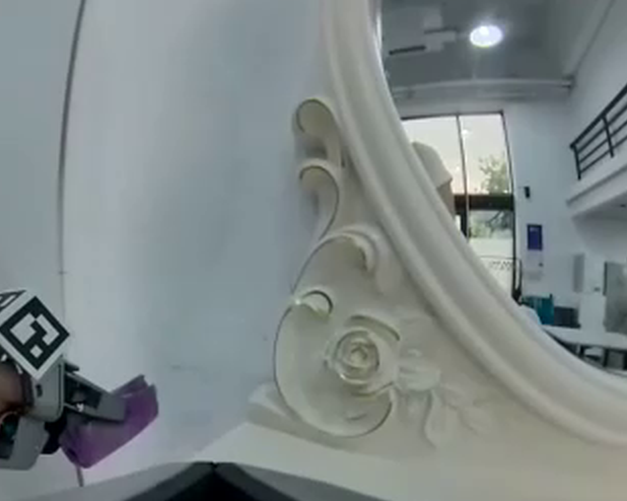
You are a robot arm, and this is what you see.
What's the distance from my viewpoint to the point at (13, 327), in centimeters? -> About 16.1cm.
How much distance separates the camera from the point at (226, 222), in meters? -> About 0.361m.
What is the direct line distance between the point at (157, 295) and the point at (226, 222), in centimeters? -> About 15.4cm.
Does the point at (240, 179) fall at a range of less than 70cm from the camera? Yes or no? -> Yes.
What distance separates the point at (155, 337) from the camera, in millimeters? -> About 389mm.
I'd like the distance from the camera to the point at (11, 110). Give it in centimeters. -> About 40.8cm.
